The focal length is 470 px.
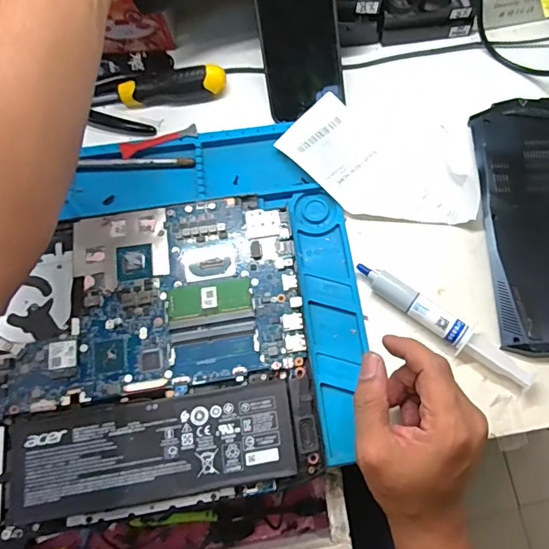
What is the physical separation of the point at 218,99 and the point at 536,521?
103.7 cm

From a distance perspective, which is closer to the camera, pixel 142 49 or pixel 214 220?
pixel 214 220

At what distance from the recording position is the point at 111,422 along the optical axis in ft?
1.245

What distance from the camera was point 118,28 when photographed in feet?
1.645

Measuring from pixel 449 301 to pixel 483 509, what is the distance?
2.610 feet

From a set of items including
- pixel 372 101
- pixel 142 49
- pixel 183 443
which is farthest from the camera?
pixel 142 49

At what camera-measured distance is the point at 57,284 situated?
427 millimetres

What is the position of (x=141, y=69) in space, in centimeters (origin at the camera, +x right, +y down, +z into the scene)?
(-13.7, -21.7, 52.0)

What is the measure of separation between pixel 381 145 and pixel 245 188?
139 millimetres

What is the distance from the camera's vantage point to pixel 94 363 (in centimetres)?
39.9

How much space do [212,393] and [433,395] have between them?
173 millimetres

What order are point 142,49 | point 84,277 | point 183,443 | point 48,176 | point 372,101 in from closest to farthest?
point 48,176 < point 183,443 < point 84,277 < point 372,101 < point 142,49

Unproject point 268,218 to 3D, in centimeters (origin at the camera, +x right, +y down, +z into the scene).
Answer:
(-0.2, -5.0, 42.3)

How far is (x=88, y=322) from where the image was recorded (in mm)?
411

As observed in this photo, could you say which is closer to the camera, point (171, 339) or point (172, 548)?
point (171, 339)

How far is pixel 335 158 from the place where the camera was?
444 mm

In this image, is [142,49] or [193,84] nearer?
[193,84]

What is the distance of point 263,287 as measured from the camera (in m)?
0.399

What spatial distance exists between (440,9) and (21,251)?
0.447 metres

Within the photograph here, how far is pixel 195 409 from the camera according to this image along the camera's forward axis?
1.221 ft

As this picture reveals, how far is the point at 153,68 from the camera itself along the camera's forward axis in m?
0.519

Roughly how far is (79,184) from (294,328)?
243 millimetres

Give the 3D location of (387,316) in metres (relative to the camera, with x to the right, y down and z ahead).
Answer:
(0.100, 0.037, 0.398)
